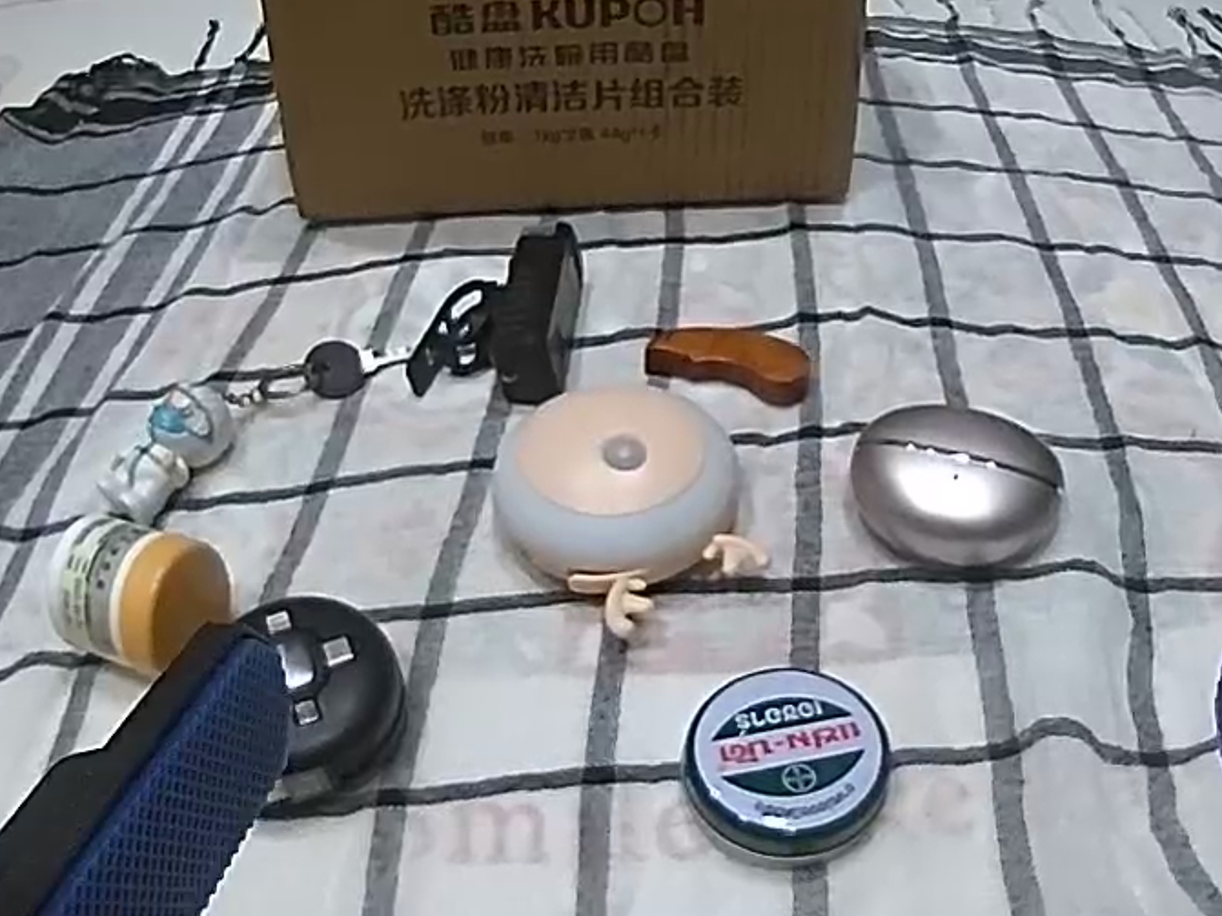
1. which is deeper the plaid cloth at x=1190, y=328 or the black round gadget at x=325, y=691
The plaid cloth, by depth.
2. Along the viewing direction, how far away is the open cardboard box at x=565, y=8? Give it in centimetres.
Its depth is about 40.0 centimetres.
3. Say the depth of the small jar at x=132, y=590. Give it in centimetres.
Roughly 25.2 centimetres from the viewpoint.
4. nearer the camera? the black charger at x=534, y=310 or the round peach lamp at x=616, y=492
Closer: the round peach lamp
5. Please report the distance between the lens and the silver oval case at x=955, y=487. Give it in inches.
I'd estimate 12.3 inches.
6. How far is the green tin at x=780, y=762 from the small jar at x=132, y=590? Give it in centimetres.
~16.9 centimetres
